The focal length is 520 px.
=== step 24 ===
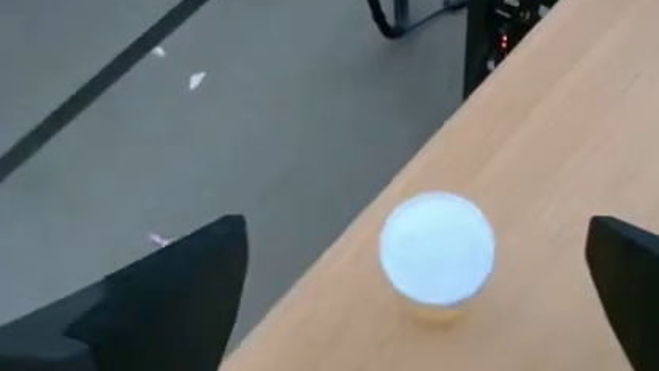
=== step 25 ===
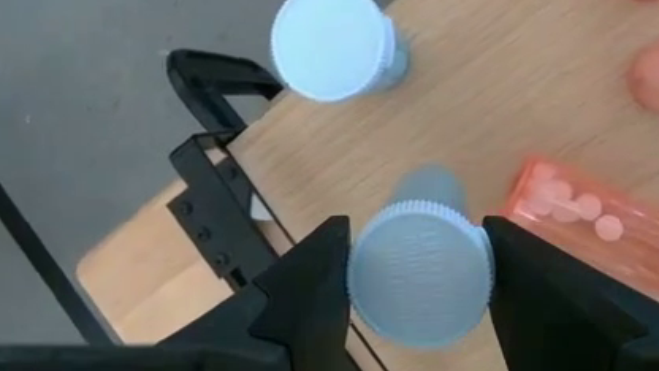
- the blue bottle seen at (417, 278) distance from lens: 92 millimetres
